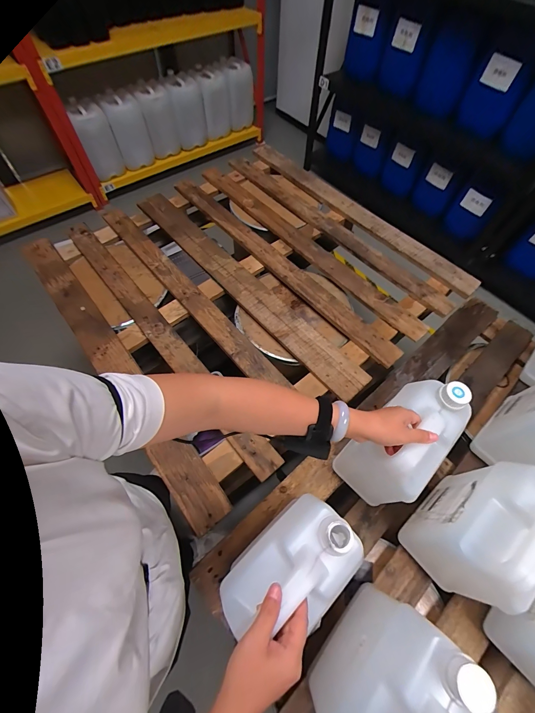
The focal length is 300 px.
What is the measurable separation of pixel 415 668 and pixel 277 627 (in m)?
0.18

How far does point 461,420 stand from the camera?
48.7 cm

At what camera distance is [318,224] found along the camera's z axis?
1184 millimetres

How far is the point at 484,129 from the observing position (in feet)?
5.16

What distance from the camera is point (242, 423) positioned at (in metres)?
0.38

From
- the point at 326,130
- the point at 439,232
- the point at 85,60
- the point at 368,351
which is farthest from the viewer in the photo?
the point at 326,130

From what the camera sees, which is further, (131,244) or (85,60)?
(85,60)

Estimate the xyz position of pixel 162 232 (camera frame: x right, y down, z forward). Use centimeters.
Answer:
(-45.8, -53.9, 128.8)

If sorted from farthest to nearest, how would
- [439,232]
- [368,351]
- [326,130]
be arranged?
[326,130] → [439,232] → [368,351]

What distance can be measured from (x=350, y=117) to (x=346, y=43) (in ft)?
1.30

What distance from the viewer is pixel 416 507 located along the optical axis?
2.119 feet

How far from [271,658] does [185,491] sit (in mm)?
422

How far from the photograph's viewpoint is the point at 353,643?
0.44 metres

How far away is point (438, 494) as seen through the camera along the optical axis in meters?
0.61

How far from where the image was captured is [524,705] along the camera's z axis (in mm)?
517

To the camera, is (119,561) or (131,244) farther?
(131,244)

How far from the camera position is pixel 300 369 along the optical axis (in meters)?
0.93

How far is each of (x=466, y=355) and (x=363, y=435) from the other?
2.254ft

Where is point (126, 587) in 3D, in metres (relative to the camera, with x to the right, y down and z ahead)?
(-0.129, 0.211, 0.269)

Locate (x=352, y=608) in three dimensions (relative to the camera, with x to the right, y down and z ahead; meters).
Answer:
(0.151, 0.447, 0.523)

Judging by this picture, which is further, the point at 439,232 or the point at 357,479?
the point at 439,232

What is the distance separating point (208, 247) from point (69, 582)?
105.4 centimetres

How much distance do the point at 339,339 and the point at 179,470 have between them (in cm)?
58.6
